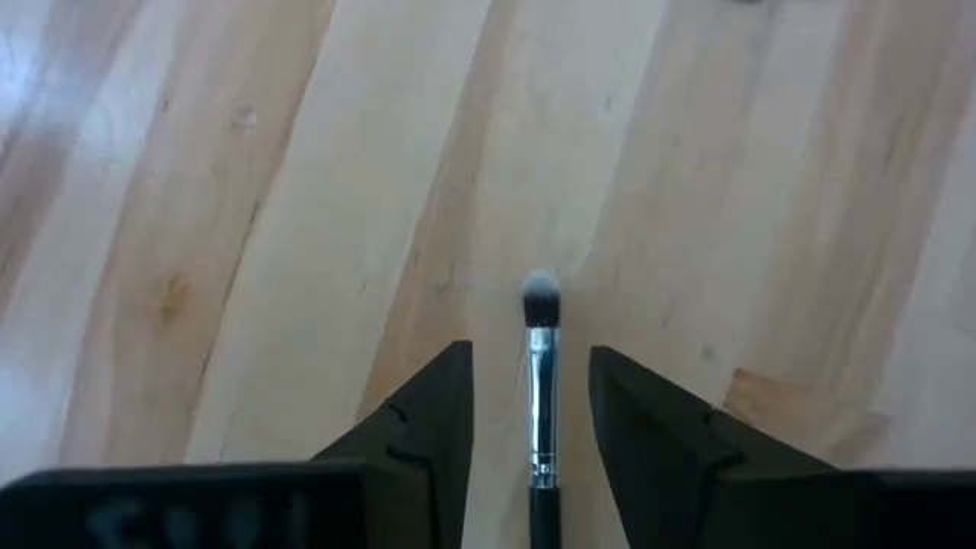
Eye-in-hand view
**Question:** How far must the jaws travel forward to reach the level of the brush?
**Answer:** 0.026 metres forward.

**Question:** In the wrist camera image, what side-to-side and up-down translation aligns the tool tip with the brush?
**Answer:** 0.003 metres to the right and 0.008 metres up in the gripper's frame.

